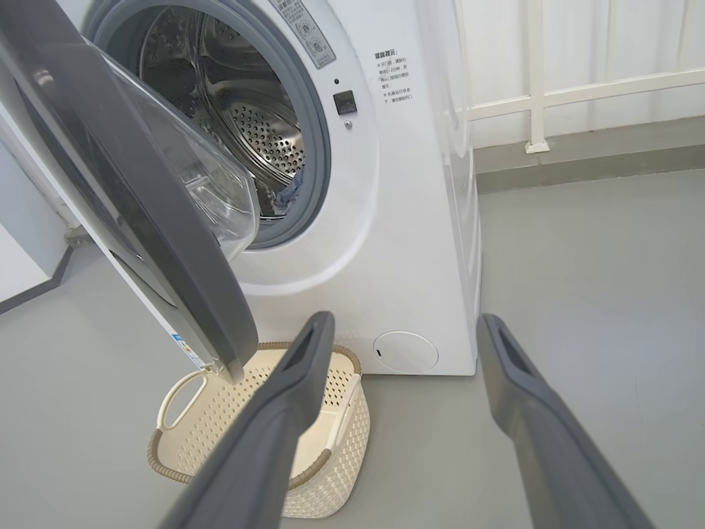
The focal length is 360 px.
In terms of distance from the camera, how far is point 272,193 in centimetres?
50.9

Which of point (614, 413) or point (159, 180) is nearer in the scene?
point (159, 180)

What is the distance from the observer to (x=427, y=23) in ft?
1.058

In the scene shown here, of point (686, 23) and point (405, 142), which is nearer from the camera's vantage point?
point (405, 142)

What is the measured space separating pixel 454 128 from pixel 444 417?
0.411 meters

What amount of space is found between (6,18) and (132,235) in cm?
10.9

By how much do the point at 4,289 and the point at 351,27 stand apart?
174.0 centimetres

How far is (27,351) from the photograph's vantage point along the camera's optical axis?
3.731 feet

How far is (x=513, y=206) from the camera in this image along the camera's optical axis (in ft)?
3.238

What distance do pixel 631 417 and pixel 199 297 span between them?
20.71 inches

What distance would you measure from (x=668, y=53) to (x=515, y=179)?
0.502 meters

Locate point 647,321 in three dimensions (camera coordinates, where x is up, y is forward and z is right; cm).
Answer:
(-9.4, 53.6, 48.3)

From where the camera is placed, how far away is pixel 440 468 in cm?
46.1

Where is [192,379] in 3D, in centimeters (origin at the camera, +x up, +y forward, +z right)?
(-17.5, 57.5, -24.2)

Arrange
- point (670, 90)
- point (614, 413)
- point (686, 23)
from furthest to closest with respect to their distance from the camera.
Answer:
point (670, 90)
point (686, 23)
point (614, 413)

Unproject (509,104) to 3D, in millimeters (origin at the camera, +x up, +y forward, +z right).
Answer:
(451, 968, 441)

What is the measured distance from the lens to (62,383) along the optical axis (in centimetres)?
92.2

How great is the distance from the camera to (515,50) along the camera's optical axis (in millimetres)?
915

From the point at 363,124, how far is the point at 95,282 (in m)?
1.440

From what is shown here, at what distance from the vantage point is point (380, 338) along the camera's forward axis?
0.547 m

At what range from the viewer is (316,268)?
523mm

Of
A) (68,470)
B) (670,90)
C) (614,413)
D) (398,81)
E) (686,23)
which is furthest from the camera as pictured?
(670,90)

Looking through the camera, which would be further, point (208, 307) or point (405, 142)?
point (405, 142)
